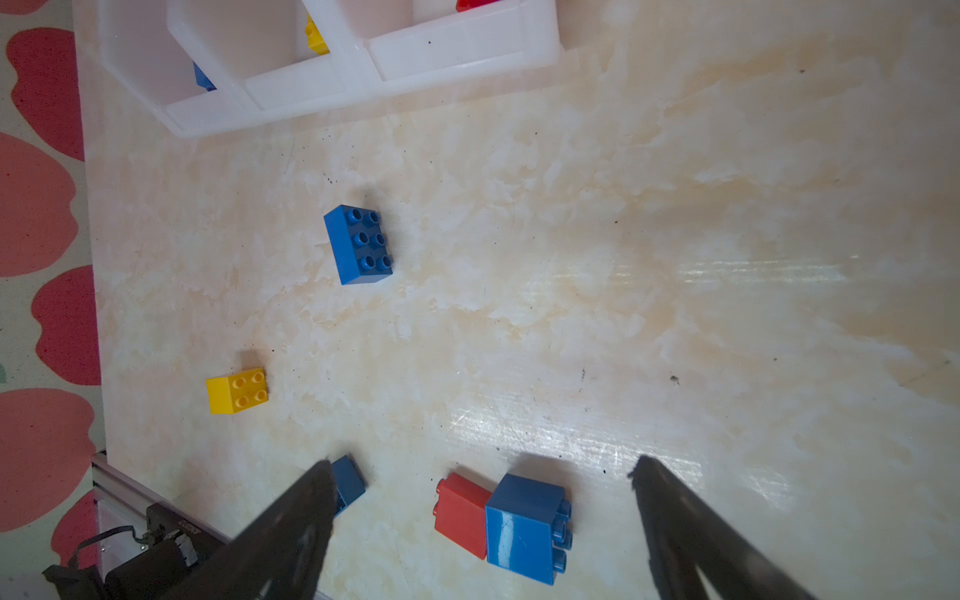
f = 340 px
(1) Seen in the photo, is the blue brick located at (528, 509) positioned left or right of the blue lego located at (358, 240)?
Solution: right
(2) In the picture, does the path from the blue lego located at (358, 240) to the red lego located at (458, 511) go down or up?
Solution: down
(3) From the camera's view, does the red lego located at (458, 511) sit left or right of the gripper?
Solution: left
